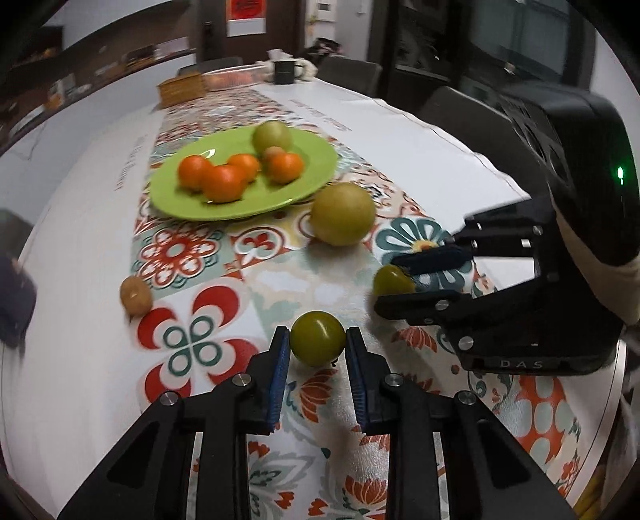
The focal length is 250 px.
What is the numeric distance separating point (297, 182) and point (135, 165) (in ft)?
1.023

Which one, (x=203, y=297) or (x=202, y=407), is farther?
(x=203, y=297)

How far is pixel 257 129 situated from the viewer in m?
0.245

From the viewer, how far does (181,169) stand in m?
0.205

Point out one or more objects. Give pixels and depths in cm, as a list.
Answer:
- green plate (180, 208): 19.6 cm

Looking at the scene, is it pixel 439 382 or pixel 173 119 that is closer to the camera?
pixel 439 382

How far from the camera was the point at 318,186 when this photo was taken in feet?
0.700

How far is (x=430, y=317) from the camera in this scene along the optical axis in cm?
11.7

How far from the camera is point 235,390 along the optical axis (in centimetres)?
7.3

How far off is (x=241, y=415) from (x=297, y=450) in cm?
6.7

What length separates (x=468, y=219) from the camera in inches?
5.81

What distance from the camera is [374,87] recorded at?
62.2cm

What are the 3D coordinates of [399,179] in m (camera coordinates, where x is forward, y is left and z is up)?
(0.274, -0.100, 0.113)

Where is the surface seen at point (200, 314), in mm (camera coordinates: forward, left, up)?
(154, 81, -29)

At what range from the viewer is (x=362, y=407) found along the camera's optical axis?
74 millimetres

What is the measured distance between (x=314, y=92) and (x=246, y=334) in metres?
0.728

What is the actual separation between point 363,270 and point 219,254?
115 millimetres

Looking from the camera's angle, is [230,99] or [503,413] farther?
[230,99]
